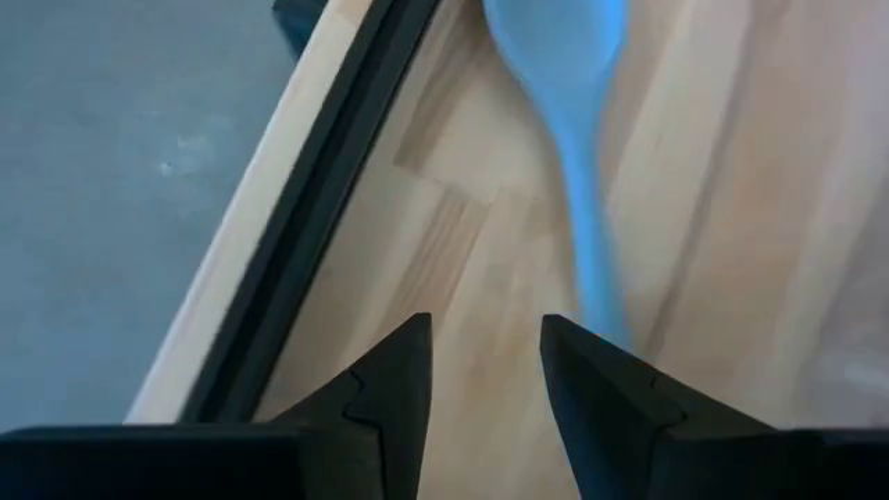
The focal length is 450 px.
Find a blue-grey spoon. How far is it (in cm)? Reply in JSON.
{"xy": [570, 165], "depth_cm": 17.0}
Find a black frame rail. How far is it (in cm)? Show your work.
Location: (313, 209)
Opposite edges: (280, 197), (337, 223)
Apparent size = sqrt((337 - 280)^2 + (223 - 197)^2) = 63 px
Actual size ≈ 2.3 cm
Distance = focal length * actual size / apparent size = 450 * 2.3 / 63 = 16.4 cm
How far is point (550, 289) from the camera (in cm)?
18.1
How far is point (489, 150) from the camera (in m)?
0.183
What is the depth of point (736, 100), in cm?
19.5
